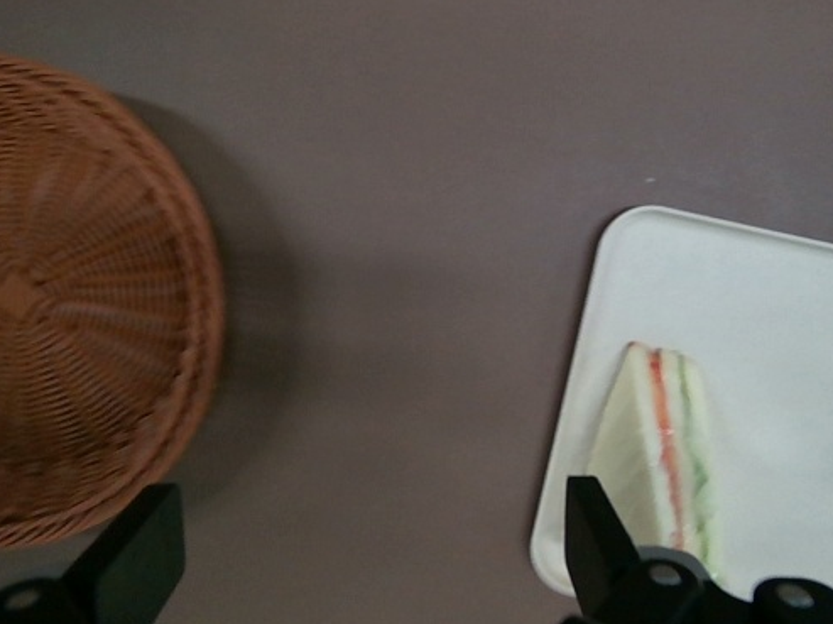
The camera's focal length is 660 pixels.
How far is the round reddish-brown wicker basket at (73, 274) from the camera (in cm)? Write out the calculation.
Physical size ≈ 26.6 cm
Opposite edges: (74, 76), (74, 531)
Size in pixels = 531 - 76 = 455 px
Depth = focal length · physical size / size in pixels = 660 · 26.6 / 455 = 38.6 cm
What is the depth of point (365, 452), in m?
0.44
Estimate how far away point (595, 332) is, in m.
0.43
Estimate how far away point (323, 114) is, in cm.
42.5
